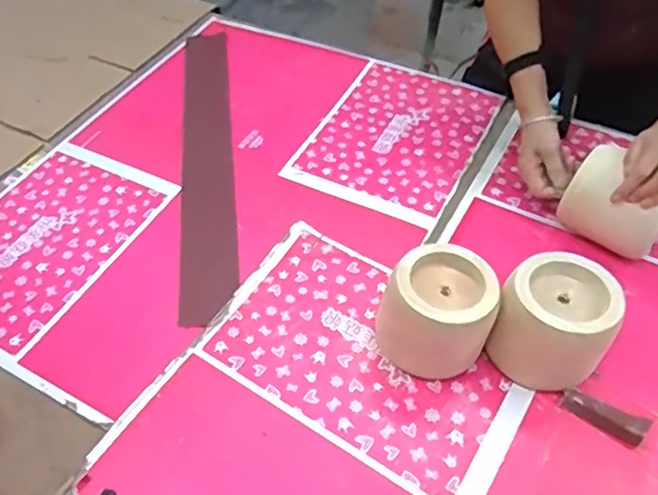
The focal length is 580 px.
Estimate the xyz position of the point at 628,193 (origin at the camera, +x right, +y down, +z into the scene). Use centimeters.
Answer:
(40.0, -7.1, 85.4)

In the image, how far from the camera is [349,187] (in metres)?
1.03

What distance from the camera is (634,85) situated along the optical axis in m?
1.15

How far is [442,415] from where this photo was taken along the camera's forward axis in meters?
0.75

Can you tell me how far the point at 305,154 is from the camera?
108.8 centimetres

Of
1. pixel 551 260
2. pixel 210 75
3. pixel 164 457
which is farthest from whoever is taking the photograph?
pixel 210 75

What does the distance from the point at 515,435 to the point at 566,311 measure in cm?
16.4

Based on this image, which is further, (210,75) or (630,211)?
(210,75)

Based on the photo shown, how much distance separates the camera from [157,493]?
2.158 ft

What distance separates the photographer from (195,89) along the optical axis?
3.987 feet

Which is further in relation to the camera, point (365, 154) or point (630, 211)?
point (365, 154)

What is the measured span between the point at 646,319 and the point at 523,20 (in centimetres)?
48.2

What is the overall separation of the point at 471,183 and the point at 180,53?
730 millimetres

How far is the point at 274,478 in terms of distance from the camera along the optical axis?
2.229 ft

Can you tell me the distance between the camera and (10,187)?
3.325 ft

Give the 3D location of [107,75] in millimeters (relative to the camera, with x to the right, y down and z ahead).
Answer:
(-538, -417, 1382)

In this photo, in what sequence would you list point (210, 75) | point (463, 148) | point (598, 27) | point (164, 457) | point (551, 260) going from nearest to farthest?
point (164, 457) < point (551, 260) < point (598, 27) < point (463, 148) < point (210, 75)

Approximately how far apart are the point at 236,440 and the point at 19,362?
1.095 feet

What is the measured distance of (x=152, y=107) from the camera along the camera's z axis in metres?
1.21

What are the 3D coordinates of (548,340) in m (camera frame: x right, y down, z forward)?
(0.244, 0.106, 0.691)

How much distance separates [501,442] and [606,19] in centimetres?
67.1

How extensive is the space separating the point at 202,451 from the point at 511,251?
56.5 cm
